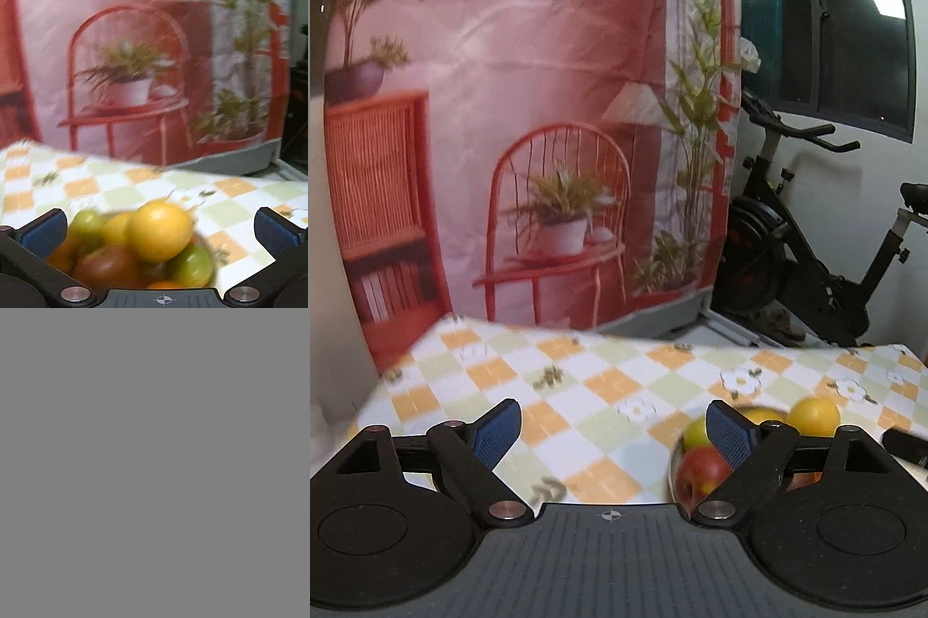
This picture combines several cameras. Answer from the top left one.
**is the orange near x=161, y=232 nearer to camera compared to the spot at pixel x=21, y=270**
no

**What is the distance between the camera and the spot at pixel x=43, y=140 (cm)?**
about 89.5 centimeters

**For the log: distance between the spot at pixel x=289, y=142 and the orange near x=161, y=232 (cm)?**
about 127.8 centimeters

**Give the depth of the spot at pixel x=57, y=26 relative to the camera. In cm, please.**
about 77.5 centimeters

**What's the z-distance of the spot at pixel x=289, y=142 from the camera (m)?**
about 1.320 meters

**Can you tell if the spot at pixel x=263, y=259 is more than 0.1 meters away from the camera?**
yes

